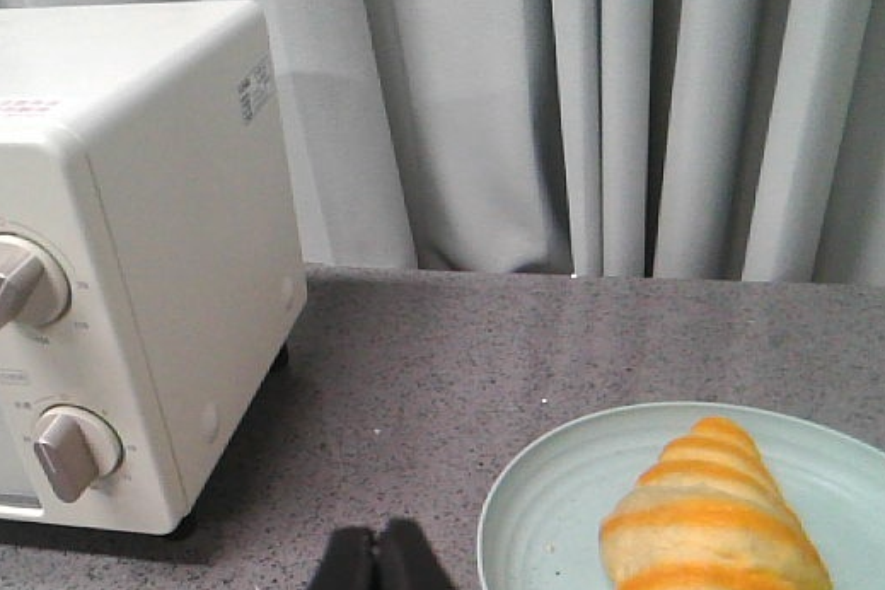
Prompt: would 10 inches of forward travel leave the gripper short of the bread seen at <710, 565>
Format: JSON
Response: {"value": false}

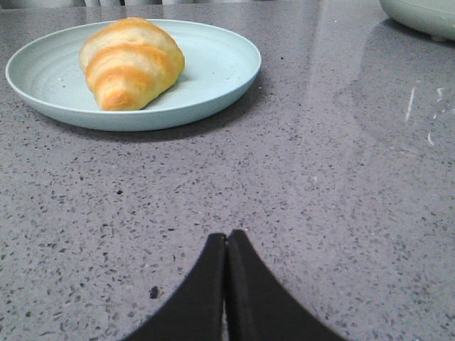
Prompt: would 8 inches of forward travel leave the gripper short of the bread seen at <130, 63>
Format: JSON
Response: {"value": false}

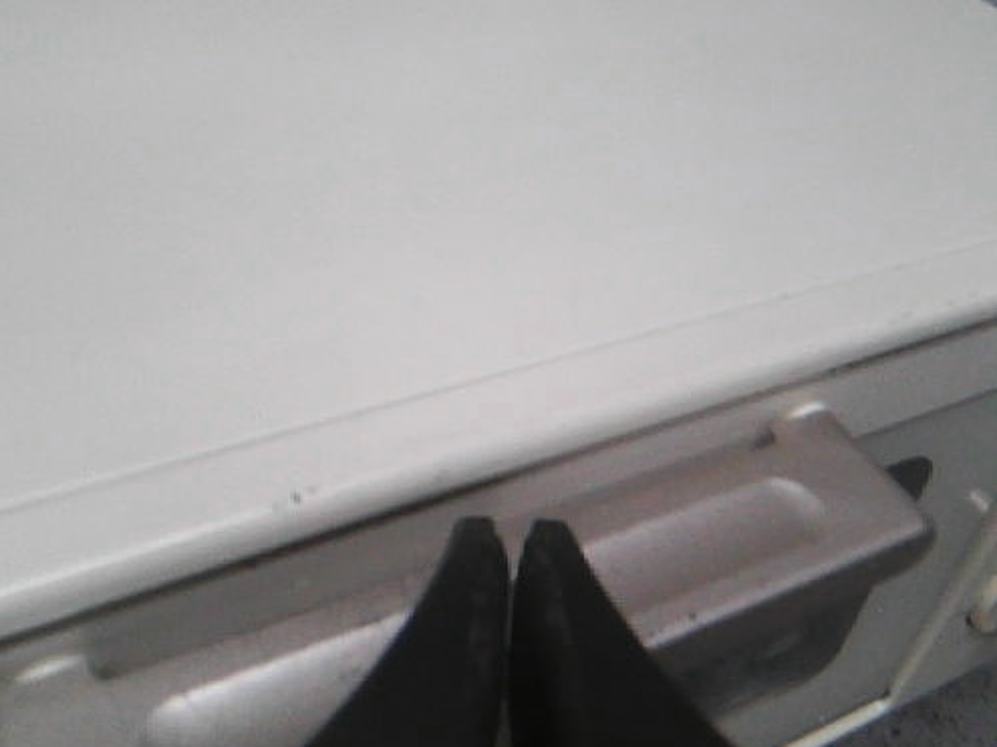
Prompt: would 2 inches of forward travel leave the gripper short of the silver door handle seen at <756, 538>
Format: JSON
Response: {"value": false}

